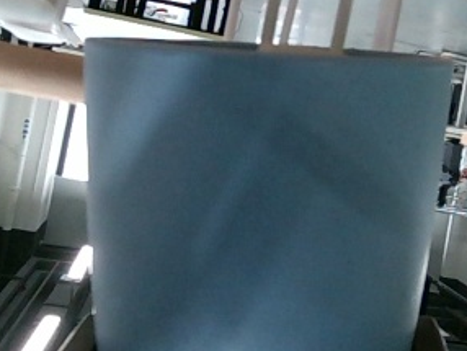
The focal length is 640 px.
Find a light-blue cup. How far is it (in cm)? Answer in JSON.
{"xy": [260, 180], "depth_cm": 10.8}
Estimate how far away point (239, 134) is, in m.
0.106
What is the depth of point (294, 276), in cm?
11.1
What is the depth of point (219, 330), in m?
0.113
